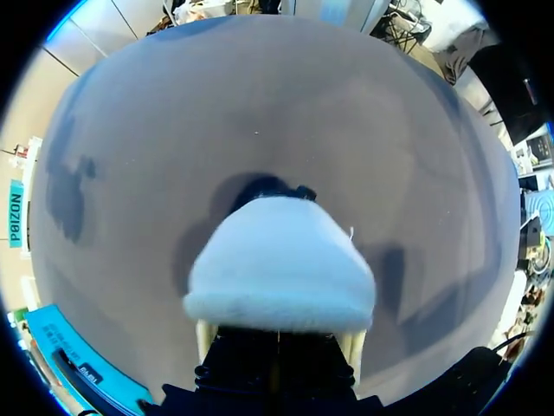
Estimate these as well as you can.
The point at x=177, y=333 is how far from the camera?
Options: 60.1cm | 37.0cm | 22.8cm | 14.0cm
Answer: 14.0cm
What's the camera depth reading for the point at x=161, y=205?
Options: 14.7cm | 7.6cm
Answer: 14.7cm
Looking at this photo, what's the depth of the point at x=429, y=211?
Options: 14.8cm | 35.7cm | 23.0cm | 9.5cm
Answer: 14.8cm
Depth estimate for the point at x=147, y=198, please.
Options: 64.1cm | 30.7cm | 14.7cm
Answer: 14.7cm
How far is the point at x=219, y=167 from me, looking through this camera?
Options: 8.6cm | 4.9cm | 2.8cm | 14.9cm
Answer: 14.9cm
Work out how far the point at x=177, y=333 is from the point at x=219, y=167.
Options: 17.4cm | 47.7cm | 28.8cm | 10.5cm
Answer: 17.4cm
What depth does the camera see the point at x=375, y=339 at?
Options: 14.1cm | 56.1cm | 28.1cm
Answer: 14.1cm
